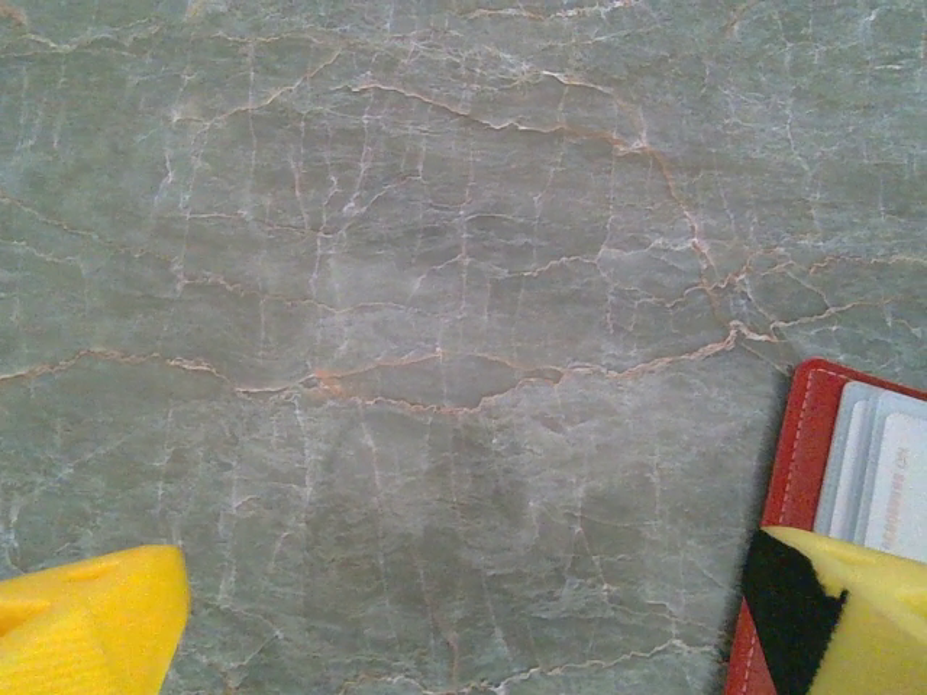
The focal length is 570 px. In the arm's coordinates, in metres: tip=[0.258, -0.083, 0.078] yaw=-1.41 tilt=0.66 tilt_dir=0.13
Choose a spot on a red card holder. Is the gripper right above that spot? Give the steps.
Red card holder: pixel (819, 380)
Going straight down, the gripper lands at: (461, 522)
Offset right in the image ≈ 0.105 m
Offset up in the image ≈ 0.039 m
Image right, in the arm's axes = (cos(yaw), sin(yaw)) = (cos(-1.41), sin(-1.41)) = (0.160, -0.987)
Image up, in the arm's axes = (-sin(yaw), cos(yaw)) = (0.987, 0.160)
Move = offset right × image right + offset up × image up = 0.105 × (0.160, -0.987) + 0.039 × (0.987, 0.160) = (0.055, -0.097) m
Target = tip + move = (0.258, -0.083) + (0.055, -0.097) = (0.313, -0.180) m
Distance to move = √(0.055² + (-0.097)²) = 0.112 m
Lined up (within 0.02 m)? 0.112 ≥ 0.02, so no
